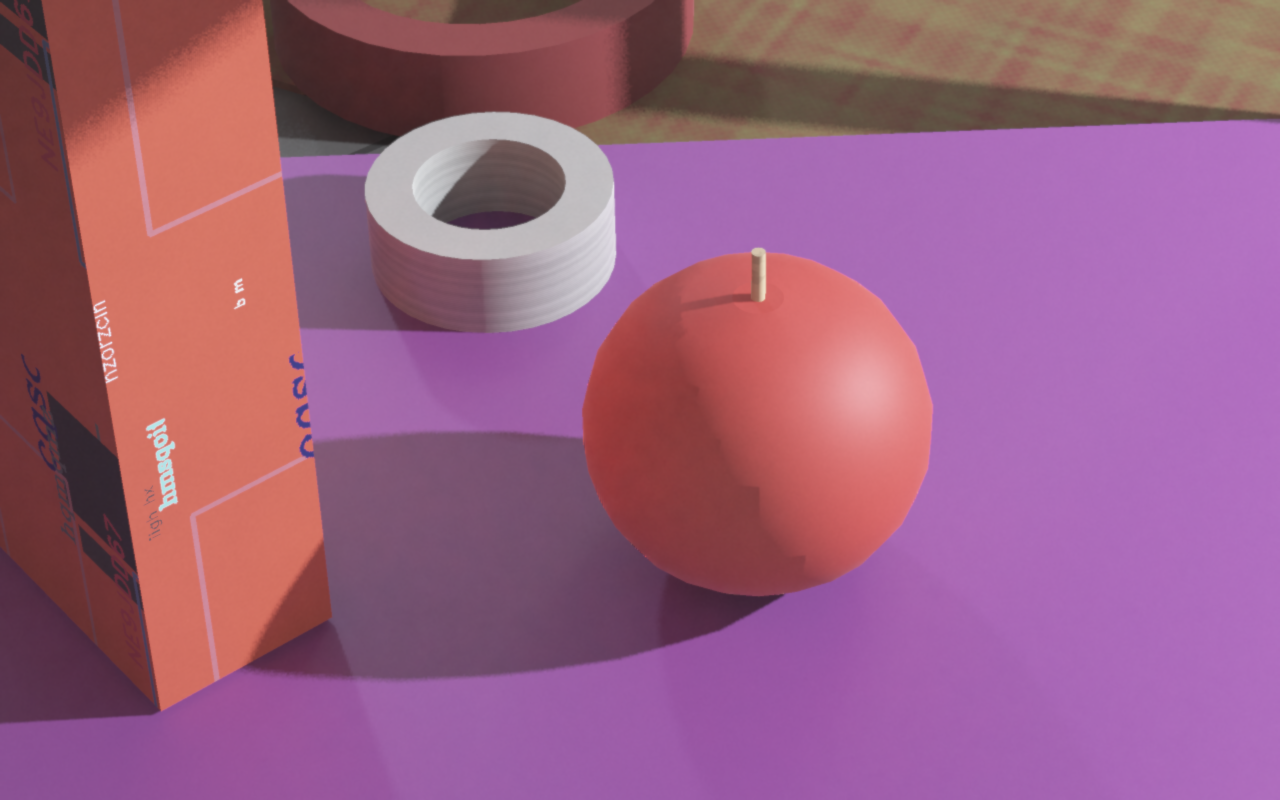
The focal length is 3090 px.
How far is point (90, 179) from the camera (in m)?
0.481
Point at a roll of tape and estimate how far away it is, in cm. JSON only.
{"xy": [495, 262], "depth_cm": 62.5}
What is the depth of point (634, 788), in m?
0.539
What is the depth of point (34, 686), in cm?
56.1
